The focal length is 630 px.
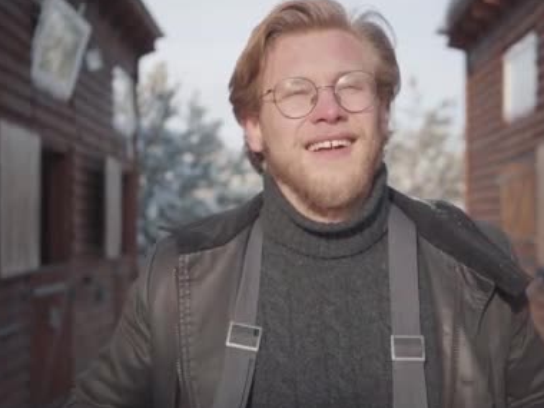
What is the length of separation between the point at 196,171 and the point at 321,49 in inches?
921

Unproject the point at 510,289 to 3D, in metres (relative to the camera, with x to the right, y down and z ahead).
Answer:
(0.68, 0.25, 1.78)

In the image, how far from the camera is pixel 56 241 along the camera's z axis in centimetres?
807

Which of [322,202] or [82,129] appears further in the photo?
[82,129]

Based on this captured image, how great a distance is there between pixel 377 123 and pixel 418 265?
0.47 m

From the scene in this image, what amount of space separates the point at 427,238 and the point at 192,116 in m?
24.8

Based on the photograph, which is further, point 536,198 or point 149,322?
point 536,198

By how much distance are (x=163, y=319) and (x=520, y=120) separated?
8.30 metres

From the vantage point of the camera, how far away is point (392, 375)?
1.74 meters

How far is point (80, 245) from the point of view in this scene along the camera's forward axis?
899 cm

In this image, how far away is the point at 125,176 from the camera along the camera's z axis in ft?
41.1

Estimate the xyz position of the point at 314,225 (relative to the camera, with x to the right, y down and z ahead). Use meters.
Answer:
(0.13, 0.07, 1.96)

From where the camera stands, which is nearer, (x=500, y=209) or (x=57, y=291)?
(x=57, y=291)

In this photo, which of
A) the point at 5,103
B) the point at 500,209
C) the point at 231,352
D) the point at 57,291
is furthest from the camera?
the point at 500,209

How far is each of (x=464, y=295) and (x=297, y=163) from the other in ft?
2.10

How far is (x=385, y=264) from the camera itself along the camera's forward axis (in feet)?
6.40

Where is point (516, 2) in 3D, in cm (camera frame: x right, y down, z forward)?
(359, -297, 925)

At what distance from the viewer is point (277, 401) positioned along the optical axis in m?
1.78

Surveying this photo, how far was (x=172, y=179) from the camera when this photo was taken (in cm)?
2472

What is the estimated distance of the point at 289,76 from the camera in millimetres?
2017

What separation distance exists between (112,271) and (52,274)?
3.09 m

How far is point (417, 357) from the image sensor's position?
1712mm

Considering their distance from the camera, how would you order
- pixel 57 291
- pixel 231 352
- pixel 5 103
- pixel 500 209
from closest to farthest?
pixel 231 352 → pixel 5 103 → pixel 57 291 → pixel 500 209
